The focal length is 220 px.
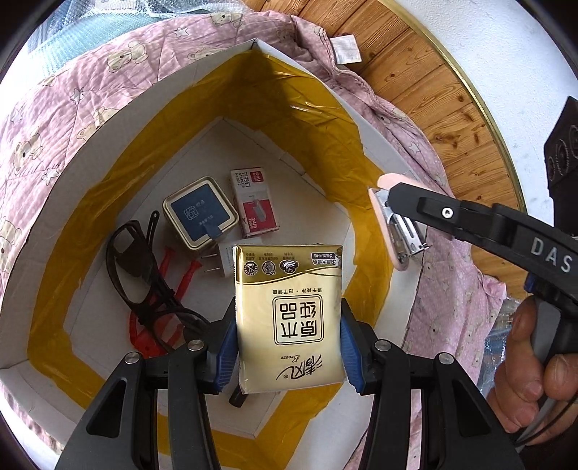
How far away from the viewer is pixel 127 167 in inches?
4.61

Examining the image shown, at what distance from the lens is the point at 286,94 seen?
171 millimetres

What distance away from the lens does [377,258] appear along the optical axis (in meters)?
0.206

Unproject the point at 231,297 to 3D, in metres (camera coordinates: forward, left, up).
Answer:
(0.200, 0.054, -0.050)

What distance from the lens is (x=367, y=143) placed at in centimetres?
18.4

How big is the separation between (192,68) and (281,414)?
0.297 meters

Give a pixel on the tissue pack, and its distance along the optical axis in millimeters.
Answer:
(289, 318), 97 millimeters

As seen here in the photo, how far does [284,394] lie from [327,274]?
6.59 inches

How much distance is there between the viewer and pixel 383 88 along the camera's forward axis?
33.8 centimetres

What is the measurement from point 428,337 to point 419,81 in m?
0.500

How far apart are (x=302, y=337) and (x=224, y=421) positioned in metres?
0.169

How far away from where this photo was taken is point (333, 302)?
0.331ft

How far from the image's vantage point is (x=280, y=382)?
0.091 m

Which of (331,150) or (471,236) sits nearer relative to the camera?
(471,236)

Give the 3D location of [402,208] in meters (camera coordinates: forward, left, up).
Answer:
(0.113, -0.065, 0.021)

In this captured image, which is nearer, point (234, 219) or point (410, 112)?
point (234, 219)

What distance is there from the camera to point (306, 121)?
0.190 metres

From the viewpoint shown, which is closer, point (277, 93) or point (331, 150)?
point (277, 93)
